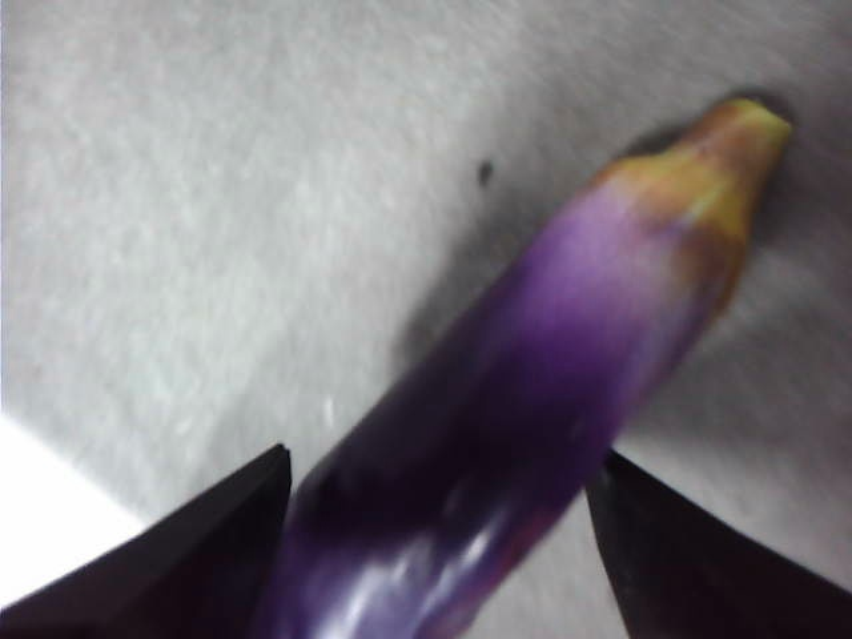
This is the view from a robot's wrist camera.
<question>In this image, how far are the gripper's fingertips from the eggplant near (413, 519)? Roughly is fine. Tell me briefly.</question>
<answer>From the fingertips, the distance to the eggplant near (413, 519) comes to 3cm.</answer>
